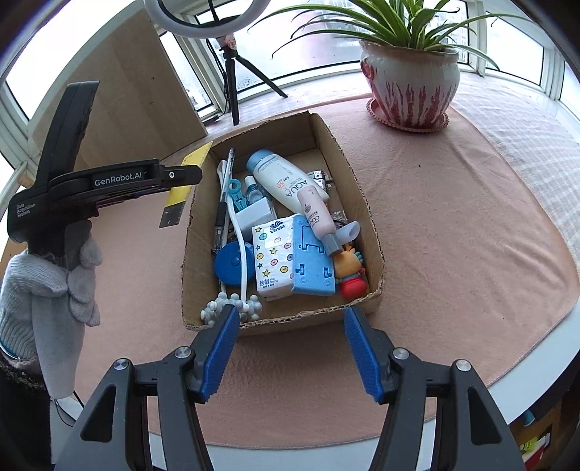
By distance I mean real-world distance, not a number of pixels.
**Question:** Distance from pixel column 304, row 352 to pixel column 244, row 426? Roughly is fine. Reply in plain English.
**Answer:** Taking depth into account, pixel column 244, row 426 and pixel column 304, row 352 are 10 cm apart.

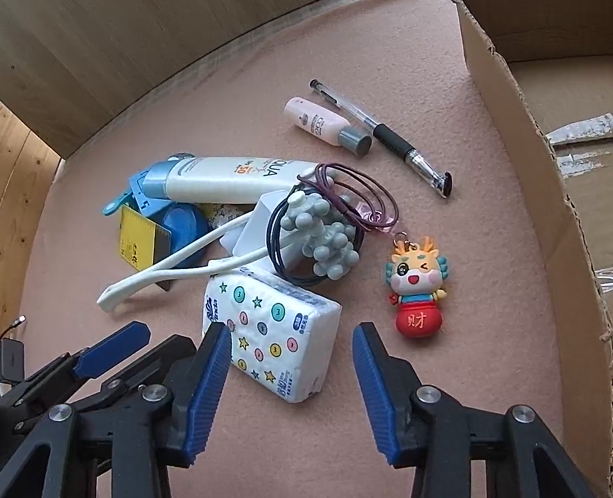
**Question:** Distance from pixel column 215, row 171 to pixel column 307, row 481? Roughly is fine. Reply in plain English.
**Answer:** Taking depth into account, pixel column 307, row 481 and pixel column 215, row 171 are 20 cm apart.

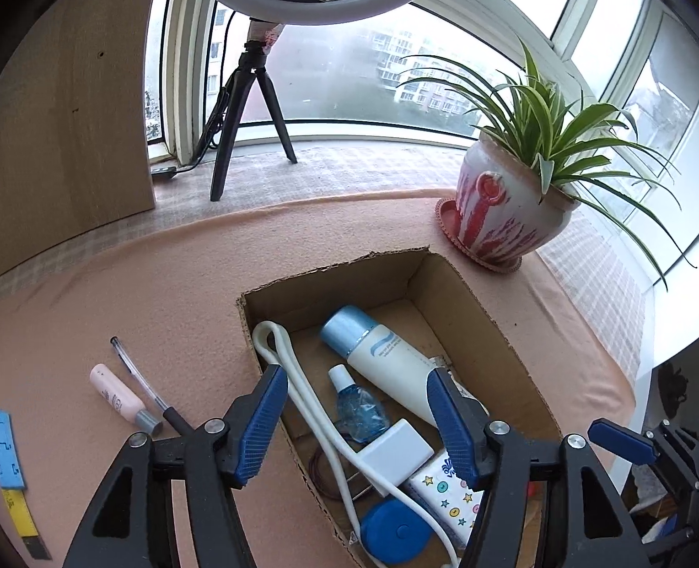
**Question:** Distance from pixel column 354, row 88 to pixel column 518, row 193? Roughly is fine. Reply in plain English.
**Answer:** Taking depth into account, pixel column 518, row 193 and pixel column 354, row 88 are 37 cm apart.

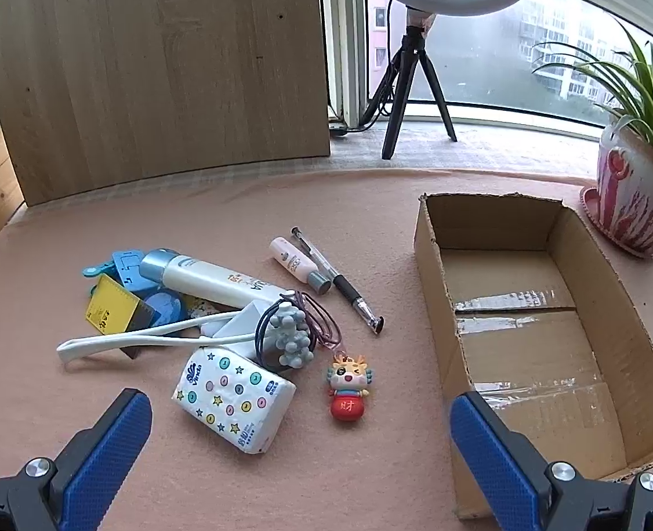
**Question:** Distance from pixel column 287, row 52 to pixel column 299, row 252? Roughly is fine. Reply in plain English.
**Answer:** Taking depth into account, pixel column 299, row 252 and pixel column 287, row 52 are 28 cm apart.

